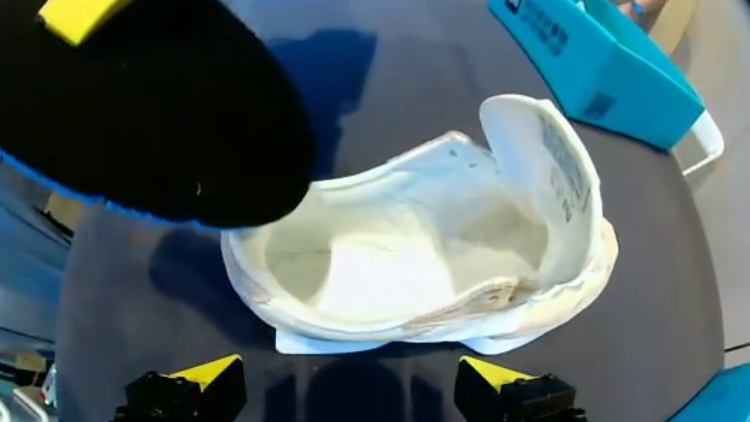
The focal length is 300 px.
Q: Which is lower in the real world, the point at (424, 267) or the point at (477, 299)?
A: The point at (424, 267)
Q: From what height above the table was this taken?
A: 0.218 m
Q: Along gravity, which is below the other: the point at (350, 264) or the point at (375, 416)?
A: The point at (375, 416)
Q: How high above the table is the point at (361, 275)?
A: 0.035 m
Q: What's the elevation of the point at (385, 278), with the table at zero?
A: 0.034 m
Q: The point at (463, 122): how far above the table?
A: 0.000 m
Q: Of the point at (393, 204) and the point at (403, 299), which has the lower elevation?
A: The point at (403, 299)
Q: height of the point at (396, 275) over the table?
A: 0.035 m
